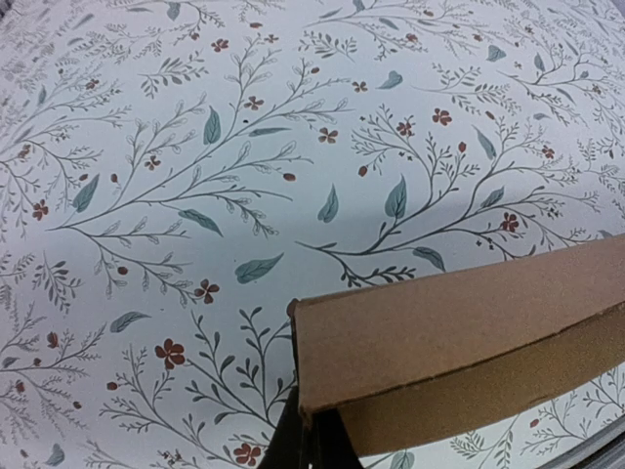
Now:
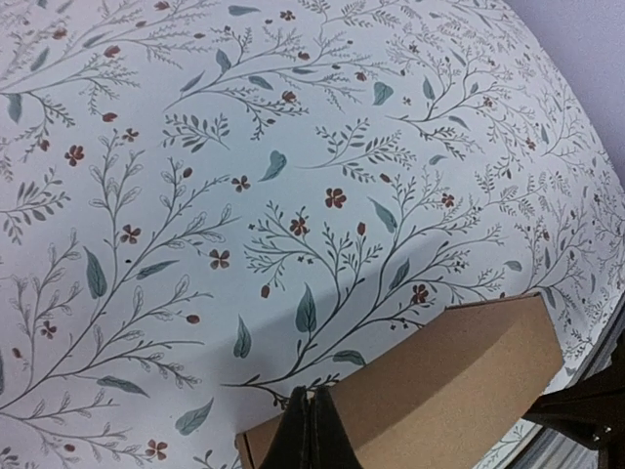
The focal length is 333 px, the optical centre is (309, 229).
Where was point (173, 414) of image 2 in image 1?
[238, 259]
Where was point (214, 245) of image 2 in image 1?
[325, 124]
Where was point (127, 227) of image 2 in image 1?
[252, 97]
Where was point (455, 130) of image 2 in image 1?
[561, 100]
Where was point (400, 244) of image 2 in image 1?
[497, 172]
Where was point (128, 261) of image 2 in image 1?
[245, 121]
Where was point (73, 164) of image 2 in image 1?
[217, 51]
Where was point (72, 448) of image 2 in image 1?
[125, 271]
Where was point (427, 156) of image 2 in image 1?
[532, 111]
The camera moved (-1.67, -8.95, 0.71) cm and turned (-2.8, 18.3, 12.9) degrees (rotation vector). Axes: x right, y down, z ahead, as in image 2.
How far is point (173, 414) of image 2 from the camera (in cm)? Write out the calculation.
Match in image 1: (238, 259)
Lens distortion: too large to triangulate
Estimated depth: about 17.3 cm
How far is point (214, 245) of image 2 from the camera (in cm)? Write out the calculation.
Match in image 1: (325, 124)
Lens distortion: small
Without the rotation = (325, 124) rotated by (2.8, -18.3, -12.9) degrees = (189, 112)
Parallax in y = 112 - 245 = -133 px
Pixels from centre = 112 - 229 = -117 px
Depth = (focal length * move down - pixels from centre * move ahead) / parallax = (333 * (-8.95) - (-117) * 0.71) / (-133) = (-2980.35 - (-83.07)) / (-133) = -2897.28 / (-133) = 21.8 cm
